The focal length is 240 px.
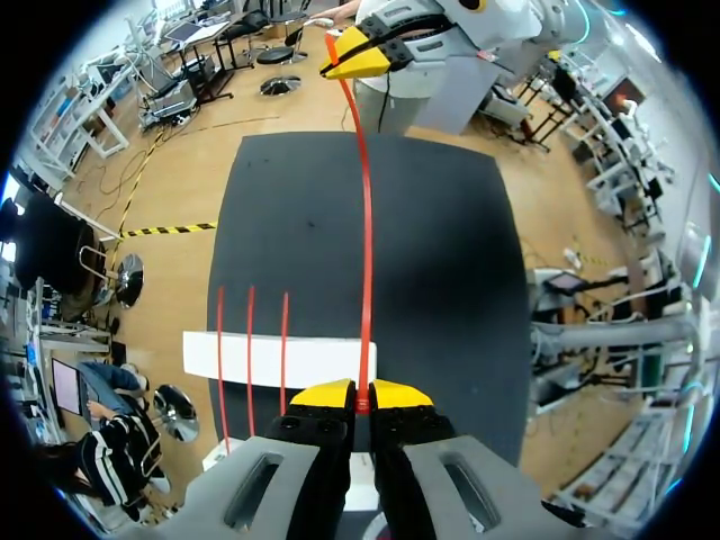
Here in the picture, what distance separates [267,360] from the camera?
0.28 meters

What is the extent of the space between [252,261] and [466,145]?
6.069 ft

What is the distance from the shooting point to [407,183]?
48.5cm

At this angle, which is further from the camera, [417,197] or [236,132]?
[236,132]

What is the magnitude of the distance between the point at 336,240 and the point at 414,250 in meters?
0.15

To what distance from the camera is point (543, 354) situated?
0.99 m

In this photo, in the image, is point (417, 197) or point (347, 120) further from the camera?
point (347, 120)

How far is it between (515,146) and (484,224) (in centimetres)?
201.3

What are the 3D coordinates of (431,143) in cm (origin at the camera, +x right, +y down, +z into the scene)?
(16.9, -34.4, 52.3)

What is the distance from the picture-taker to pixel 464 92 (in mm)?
1127

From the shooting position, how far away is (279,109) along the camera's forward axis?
1.44 meters

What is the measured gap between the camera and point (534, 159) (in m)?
1.70

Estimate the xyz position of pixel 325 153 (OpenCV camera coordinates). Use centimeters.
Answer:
(-8.8, -27.8, 47.6)

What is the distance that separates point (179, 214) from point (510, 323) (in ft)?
5.79

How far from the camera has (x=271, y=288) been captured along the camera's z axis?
1.320 feet

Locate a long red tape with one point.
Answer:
[366, 225]

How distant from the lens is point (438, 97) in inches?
48.04
